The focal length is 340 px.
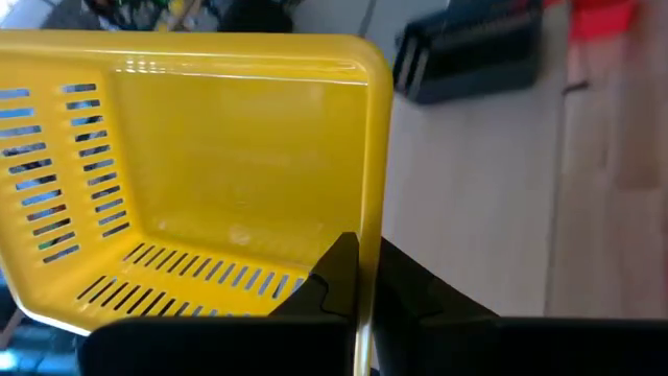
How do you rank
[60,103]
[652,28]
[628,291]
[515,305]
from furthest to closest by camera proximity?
1. [652,28]
2. [515,305]
3. [628,291]
4. [60,103]

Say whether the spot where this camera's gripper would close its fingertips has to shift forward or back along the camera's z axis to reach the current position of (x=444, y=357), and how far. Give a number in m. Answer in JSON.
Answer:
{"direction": "back", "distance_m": 0.060}

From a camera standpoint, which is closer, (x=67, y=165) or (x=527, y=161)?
(x=67, y=165)

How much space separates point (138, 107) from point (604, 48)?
57.1 cm

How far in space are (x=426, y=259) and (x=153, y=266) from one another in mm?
391

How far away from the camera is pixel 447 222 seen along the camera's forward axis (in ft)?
1.627

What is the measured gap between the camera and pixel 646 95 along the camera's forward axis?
0.401 m

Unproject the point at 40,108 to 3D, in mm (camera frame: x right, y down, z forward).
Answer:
(-132, -37, 149)

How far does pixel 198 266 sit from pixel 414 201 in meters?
0.423

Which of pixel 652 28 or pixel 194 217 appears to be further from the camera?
pixel 652 28

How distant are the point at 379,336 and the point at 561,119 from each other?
1.612 feet

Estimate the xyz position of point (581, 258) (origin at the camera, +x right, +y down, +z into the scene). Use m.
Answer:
(0.273, 0.075, 0.372)

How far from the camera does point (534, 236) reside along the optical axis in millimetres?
413

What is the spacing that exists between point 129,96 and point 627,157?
0.490 m

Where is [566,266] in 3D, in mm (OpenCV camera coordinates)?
(260, 85, 378)

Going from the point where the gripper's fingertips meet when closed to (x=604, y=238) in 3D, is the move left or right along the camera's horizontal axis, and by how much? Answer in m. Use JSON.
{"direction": "right", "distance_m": 0.284}

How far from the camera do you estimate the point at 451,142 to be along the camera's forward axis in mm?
555

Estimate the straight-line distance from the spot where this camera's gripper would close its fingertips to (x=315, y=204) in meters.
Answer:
0.056

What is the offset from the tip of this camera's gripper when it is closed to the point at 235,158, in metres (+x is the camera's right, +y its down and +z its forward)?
(-0.059, -0.035, 0.055)

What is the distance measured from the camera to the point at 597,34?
1.533 feet

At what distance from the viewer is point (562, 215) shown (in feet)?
1.323

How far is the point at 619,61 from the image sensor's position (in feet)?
1.438

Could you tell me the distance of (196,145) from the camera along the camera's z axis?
168 millimetres

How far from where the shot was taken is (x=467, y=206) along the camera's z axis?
488 mm

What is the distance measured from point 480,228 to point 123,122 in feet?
1.407

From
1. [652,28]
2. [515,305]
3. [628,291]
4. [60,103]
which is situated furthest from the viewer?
[652,28]

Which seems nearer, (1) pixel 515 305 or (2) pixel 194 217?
(2) pixel 194 217
